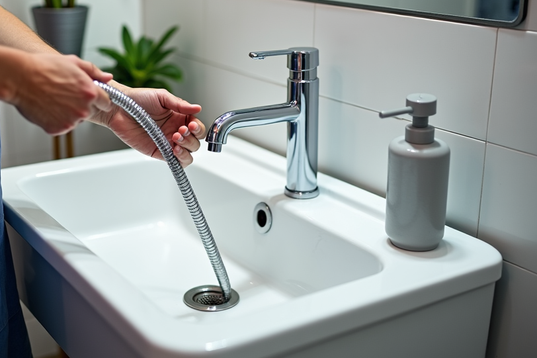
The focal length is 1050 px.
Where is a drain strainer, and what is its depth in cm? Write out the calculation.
Pixel: (209, 298)
Edges: (184, 297), (237, 300)
Span in pixels = √((237 − 184)² + (300 − 297)²) = 53 px
Real span ≈ 6.7 cm
Depth = focal length × real span ÷ span in pixels = 1050 × 6.7 ÷ 53 = 132.7 cm
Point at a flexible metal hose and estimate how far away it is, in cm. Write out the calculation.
Pixel: (178, 179)
Edges: (96, 81), (231, 292)
Span in pixels = √((231 − 96)² + (292 − 81)²) = 250 px
Real span ≈ 29.1 cm
Depth = focal length × real span ÷ span in pixels = 1050 × 29.1 ÷ 250 = 122.2 cm
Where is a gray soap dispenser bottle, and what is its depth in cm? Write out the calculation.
Pixel: (417, 179)
Edges: (416, 249), (418, 94)
Span in pixels = √((418 − 416)² + (249 − 94)²) = 155 px
Real span ≈ 17.1 cm
Depth = focal length × real span ÷ span in pixels = 1050 × 17.1 ÷ 155 = 115.8 cm
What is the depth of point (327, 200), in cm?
132.0
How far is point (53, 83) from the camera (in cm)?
103.5
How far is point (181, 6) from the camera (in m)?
1.715
